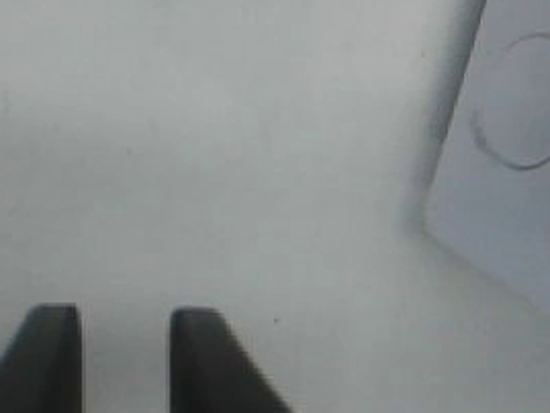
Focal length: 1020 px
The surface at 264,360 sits 335 mm from the camera.
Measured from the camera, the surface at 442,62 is 325 mm away.
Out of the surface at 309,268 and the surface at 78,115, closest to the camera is the surface at 78,115.
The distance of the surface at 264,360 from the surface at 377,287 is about 44 mm.
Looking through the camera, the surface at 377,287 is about 344 mm away.
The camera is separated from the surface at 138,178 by 294 mm.
